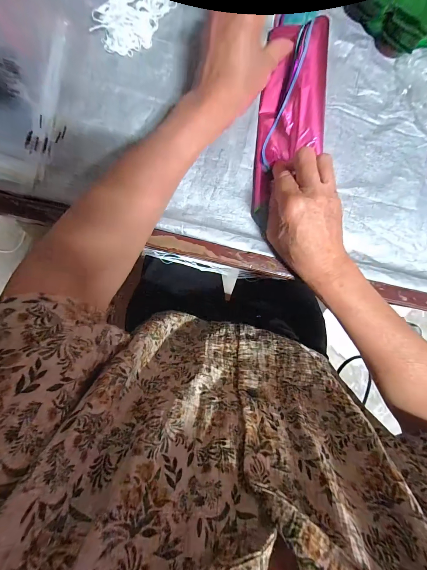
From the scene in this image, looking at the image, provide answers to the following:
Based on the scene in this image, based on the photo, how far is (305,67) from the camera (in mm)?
299

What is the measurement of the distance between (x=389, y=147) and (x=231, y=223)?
22.6cm

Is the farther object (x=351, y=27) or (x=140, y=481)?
(x=351, y=27)

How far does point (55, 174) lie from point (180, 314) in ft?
0.752

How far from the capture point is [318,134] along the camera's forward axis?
316mm

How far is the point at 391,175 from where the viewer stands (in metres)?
0.336

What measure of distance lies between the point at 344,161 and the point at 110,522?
0.407m

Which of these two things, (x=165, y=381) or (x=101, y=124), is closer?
(x=165, y=381)

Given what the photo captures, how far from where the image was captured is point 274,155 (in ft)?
1.052

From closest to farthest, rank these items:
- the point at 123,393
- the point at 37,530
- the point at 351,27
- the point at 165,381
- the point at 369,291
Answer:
the point at 37,530, the point at 123,393, the point at 165,381, the point at 369,291, the point at 351,27

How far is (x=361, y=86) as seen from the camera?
1.077 ft

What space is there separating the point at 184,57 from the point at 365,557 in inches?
18.50

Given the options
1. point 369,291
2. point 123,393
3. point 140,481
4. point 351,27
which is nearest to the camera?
point 140,481

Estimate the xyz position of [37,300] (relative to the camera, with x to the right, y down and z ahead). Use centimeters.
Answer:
(-12.9, 1.1, 19.1)

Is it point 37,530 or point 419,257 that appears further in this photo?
point 419,257

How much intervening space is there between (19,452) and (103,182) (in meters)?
0.206

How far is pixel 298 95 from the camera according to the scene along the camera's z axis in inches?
12.00

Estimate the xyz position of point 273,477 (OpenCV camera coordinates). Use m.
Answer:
(0.045, 0.145, 0.197)

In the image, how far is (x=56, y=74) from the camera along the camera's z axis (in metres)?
0.299

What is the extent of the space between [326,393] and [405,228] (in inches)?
9.44

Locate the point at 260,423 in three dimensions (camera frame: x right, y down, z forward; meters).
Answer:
(0.042, 0.123, 0.233)

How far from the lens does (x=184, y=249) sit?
1.011 feet

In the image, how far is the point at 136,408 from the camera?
0.221 meters
